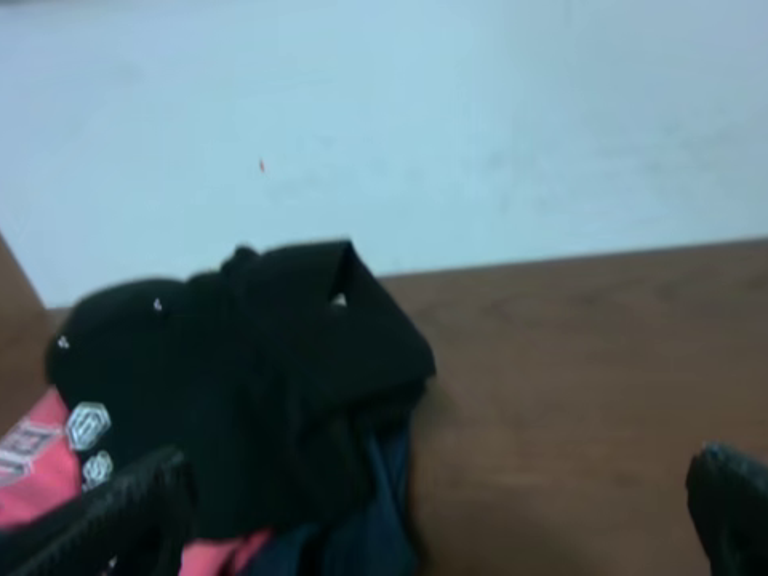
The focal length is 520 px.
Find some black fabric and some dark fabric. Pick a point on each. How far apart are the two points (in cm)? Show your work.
Black fabric: at (250, 373), depth: about 29.6 cm
Dark fabric: at (364, 546), depth: about 30.4 cm
Offset across the image: about 12.1 cm
Depth offset = 30.4 - 29.6 = 0.8 cm
Total distance = sqrt(offset across the image^2 + depth offset^2) = sqrt(12.1^2 + 0.8^2) = 12.1 cm
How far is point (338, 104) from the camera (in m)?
0.576
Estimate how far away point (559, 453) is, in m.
0.428
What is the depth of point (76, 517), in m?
0.065
